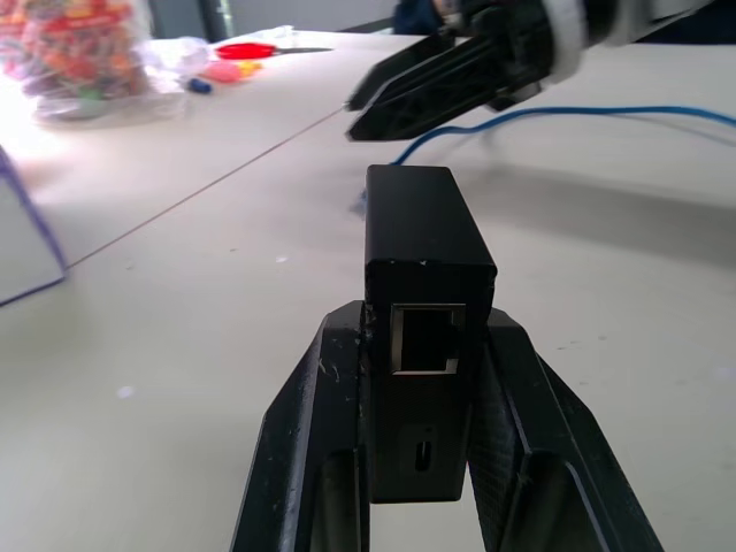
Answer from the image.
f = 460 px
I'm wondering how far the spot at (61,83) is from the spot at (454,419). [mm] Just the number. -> 433
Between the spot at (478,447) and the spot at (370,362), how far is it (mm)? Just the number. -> 23
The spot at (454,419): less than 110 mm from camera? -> yes
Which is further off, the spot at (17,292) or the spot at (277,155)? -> spot at (277,155)
